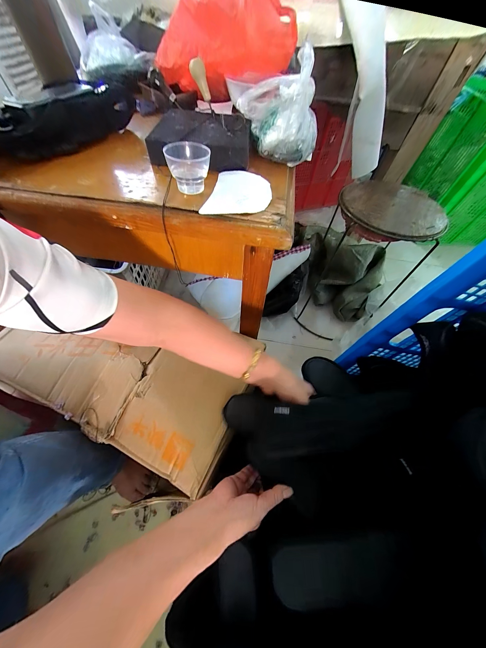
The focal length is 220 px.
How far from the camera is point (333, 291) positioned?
2.901ft

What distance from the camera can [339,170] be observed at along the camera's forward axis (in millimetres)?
1081

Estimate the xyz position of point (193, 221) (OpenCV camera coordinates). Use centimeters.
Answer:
(-6.3, -13.1, 28.0)

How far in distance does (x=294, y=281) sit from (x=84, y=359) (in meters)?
0.643

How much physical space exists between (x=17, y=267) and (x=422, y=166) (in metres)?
1.879

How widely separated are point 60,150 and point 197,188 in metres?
0.225

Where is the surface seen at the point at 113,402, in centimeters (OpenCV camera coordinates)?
(-24.8, 15.1, 42.0)

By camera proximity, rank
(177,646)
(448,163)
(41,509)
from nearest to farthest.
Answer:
(41,509)
(177,646)
(448,163)

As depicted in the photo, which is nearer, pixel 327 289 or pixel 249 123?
pixel 249 123

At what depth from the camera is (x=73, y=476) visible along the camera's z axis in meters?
0.354

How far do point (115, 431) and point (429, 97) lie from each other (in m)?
1.144

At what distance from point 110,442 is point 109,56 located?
0.838m

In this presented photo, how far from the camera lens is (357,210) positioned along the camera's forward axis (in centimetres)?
55.5

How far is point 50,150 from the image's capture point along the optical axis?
32.4 cm

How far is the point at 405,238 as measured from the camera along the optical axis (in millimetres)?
516

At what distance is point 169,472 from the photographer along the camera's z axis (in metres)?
0.375

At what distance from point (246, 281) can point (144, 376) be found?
27.2 cm

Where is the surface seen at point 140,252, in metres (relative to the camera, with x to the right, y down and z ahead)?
(-0.166, -0.116, 0.357)

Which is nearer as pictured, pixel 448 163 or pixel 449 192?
pixel 449 192

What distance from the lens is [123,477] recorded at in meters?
0.551

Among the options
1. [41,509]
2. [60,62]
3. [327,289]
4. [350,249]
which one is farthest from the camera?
[327,289]

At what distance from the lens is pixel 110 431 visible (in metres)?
0.403

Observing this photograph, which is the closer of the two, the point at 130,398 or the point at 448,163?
the point at 130,398
